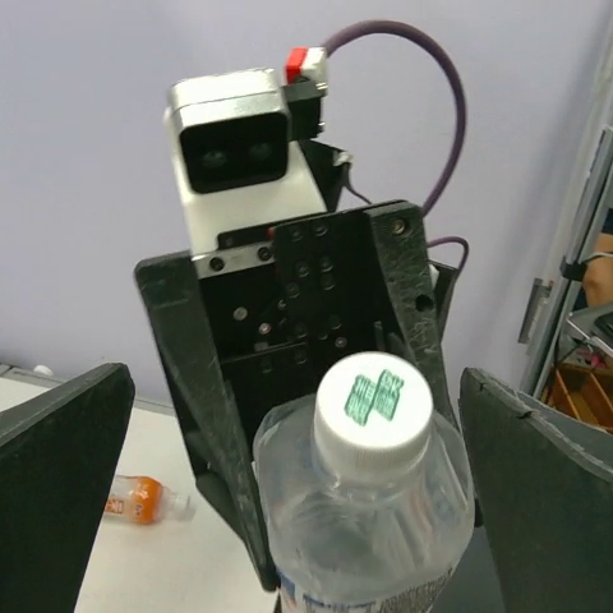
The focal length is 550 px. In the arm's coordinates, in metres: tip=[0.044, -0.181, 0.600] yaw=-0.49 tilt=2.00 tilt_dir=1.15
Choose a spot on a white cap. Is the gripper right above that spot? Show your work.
White cap: pixel (373, 396)
Going straight down, the gripper lands at: (278, 478)
Gap right in the image ≈ 0.020 m
Gap up in the image ≈ -0.011 m, ignoring height (the point only appears above the landing spot because of the viewpoint)
Image right, in the arm's axes = (cos(yaw), sin(yaw)) = (cos(-0.49), sin(-0.49)) = (0.882, -0.471)
Image up, in the arm's axes = (-sin(yaw), cos(yaw)) = (0.471, 0.882)
Move = gap right × image right + gap up × image up = 0.020 × (0.882, -0.471) + (-0.011) × (0.471, 0.882) = (0.012, -0.019) m
Goal = tip + move = (0.044, -0.181) + (0.012, -0.019) = (0.056, -0.200) m
Length of the move = √(0.012² + (-0.019)²) = 0.022 m
Lined up (within 0.02 m)? 0.022 ≥ 0.02, so no
